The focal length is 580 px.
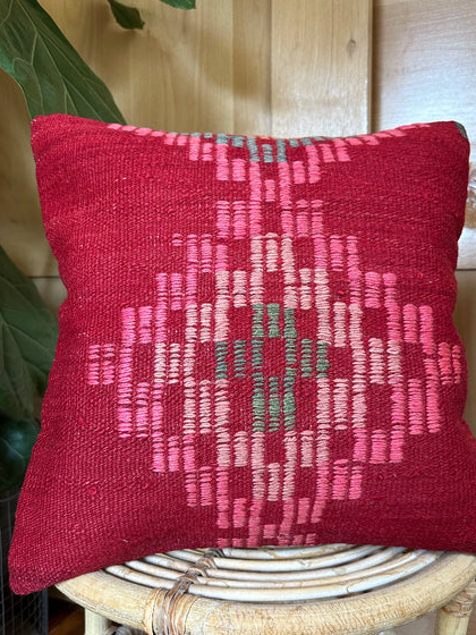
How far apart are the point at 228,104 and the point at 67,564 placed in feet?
2.36

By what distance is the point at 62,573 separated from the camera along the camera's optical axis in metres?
0.45

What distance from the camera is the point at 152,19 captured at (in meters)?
0.96

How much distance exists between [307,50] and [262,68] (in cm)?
8

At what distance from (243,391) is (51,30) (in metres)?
0.59

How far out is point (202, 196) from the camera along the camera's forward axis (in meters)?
0.48

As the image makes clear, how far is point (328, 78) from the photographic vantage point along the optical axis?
0.87 meters

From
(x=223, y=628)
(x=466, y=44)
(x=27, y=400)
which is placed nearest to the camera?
(x=223, y=628)

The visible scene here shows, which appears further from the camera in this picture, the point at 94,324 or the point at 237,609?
the point at 94,324

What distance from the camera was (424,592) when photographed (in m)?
0.42

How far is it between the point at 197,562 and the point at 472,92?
2.45 feet

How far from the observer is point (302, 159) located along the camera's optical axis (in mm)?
505

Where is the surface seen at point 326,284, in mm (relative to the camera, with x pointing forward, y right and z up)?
(470, 72, 27)

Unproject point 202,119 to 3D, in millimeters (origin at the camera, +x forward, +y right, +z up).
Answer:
(943, -57, 317)

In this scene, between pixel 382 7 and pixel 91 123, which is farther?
pixel 382 7

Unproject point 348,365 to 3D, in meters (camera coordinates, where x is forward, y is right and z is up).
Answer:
(0.46, 0.09, -0.04)

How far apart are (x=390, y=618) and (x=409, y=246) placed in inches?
11.3

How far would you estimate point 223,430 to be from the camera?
0.45m

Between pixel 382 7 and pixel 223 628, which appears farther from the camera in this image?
pixel 382 7

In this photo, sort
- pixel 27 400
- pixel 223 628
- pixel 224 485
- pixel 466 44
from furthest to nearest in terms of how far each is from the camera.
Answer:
pixel 466 44, pixel 27 400, pixel 224 485, pixel 223 628

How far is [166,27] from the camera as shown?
956 millimetres

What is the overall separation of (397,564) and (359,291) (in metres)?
0.22

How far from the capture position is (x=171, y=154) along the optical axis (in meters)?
0.50
